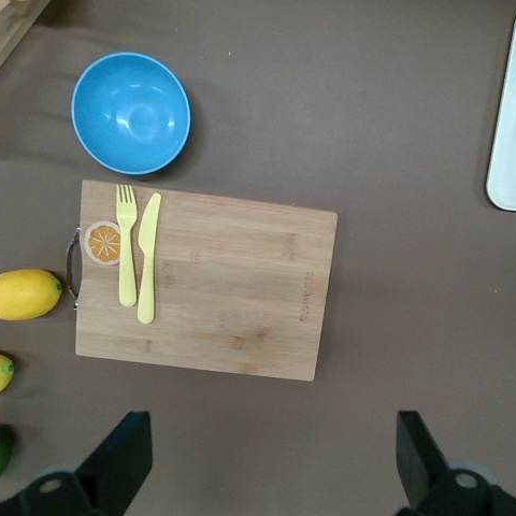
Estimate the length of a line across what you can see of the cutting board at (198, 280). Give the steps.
True size: about 32.2 cm
Endpoints: (82, 267), (326, 296)
Size in the image = sqrt((326 - 82)^2 + (296 - 267)^2) = 246 px
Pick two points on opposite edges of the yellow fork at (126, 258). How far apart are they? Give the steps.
True size: about 15.7 cm
Endpoints: (126, 185), (126, 305)
Size in the image = 305 - 185 = 120 px
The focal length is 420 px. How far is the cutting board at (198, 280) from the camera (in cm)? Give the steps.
Depth = focal length * true size / size in the image = 420 * 32.2 / 246 = 55.0 cm
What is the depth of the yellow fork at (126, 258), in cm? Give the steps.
Depth = focal length * true size / size in the image = 420 * 15.7 / 120 = 55.0 cm
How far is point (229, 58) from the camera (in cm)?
51.8
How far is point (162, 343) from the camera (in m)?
0.565
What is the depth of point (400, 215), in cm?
55.9
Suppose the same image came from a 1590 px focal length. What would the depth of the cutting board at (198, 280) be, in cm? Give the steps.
Depth = focal length * true size / size in the image = 1590 * 32.2 / 246 = 208.1 cm
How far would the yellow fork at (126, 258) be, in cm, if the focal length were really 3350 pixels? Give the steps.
Depth = focal length * true size / size in the image = 3350 * 15.7 / 120 = 438.3 cm
